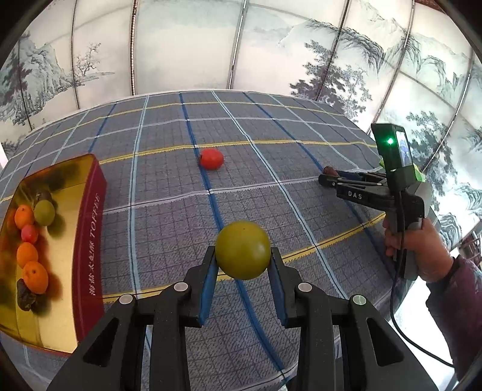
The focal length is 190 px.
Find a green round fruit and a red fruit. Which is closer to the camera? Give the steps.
Green round fruit: pixel (243, 247), depth ≈ 9.6 cm
Red fruit: pixel (211, 159), depth ≈ 24.6 cm
Comparison: 9.6 < 24.6
Closer: green round fruit
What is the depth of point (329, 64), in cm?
69.2
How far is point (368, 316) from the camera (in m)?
0.049
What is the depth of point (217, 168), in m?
0.267
